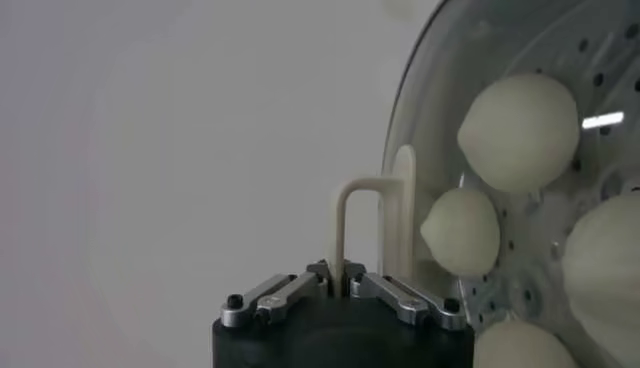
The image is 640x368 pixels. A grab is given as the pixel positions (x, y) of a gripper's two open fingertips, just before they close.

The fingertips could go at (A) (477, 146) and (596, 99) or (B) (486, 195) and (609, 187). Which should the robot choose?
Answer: A

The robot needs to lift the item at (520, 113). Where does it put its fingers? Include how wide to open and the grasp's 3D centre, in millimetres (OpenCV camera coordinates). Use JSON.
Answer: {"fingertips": [[514, 204], [532, 56]], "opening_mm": 86, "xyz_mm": [118, -30, 191]}

